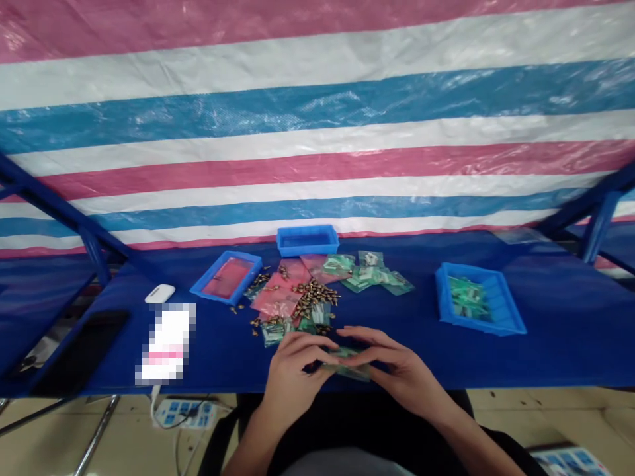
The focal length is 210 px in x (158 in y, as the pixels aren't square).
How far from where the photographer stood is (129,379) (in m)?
0.29

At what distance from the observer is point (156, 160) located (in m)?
0.36

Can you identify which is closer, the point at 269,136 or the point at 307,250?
the point at 269,136

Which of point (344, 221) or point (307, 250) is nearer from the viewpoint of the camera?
point (307, 250)

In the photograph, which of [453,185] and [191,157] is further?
[453,185]

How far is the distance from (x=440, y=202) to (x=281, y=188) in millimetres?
364

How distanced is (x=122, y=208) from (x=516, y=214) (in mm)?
967

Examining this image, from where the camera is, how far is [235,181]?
43.9cm

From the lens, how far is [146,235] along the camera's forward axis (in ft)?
1.62

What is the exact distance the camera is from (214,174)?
415 mm

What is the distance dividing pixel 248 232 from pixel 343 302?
0.33 metres

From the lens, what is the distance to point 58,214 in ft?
1.24

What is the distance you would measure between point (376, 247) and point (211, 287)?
0.48 m

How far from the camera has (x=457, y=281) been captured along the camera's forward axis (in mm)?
467

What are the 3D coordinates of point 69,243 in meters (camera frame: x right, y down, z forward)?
(-0.690, 0.018, 0.477)

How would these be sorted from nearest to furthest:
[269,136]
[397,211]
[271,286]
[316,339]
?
[316,339] < [269,136] < [271,286] < [397,211]

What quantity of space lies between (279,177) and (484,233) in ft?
2.01

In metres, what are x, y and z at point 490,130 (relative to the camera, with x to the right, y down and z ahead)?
(0.297, -0.248, 0.421)

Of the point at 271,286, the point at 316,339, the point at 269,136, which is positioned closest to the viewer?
the point at 316,339

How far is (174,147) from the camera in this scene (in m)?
0.35

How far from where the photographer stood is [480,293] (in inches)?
17.71

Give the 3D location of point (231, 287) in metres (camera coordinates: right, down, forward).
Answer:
(-0.189, 0.142, 0.429)

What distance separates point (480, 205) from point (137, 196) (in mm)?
789
